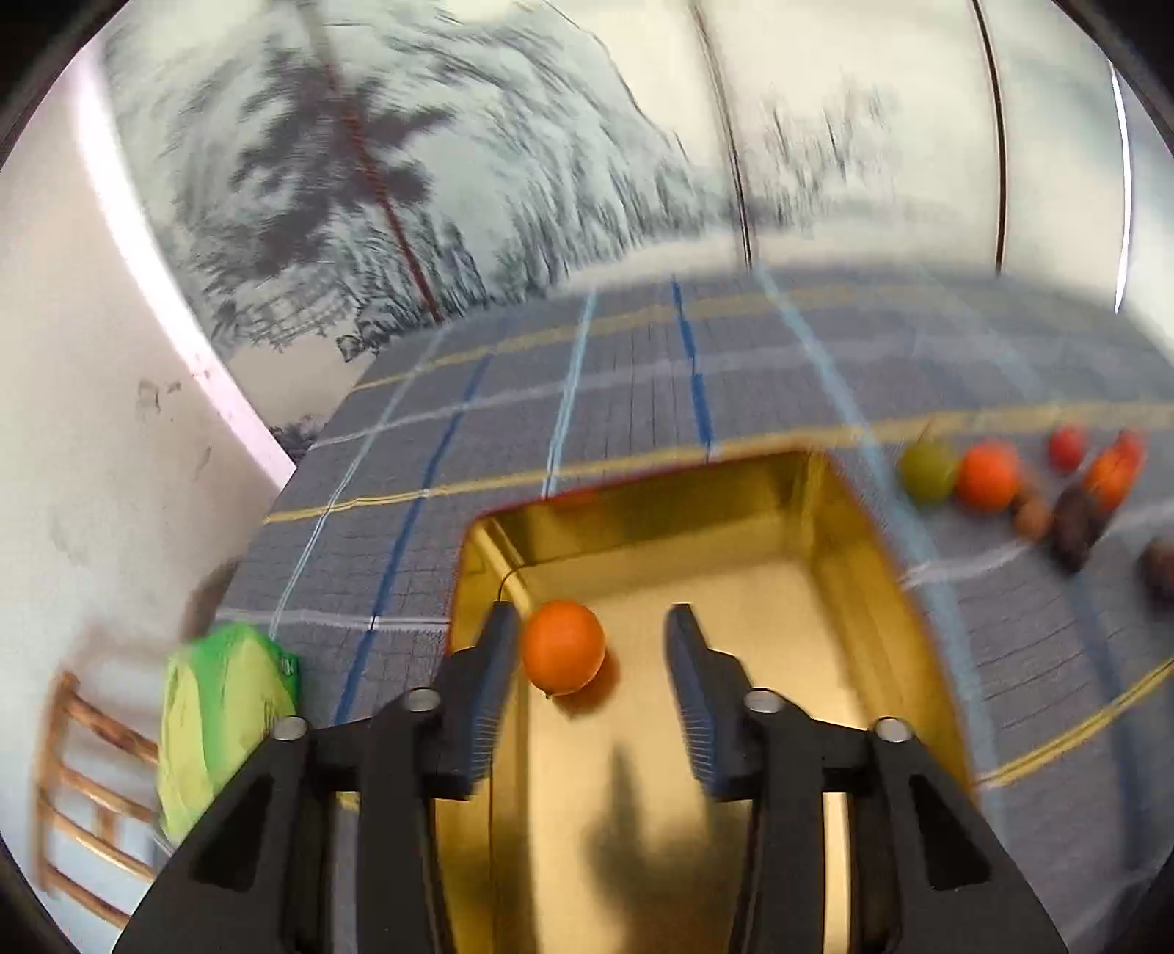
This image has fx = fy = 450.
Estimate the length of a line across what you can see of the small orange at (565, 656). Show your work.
Real size ≈ 3.7 cm
Endpoints: (551, 601), (574, 692)
Size in pixels = √((574 - 551)² + (692 - 601)²) = 94 px
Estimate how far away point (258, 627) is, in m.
0.25
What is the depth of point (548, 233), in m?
0.56
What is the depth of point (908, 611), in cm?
12.0
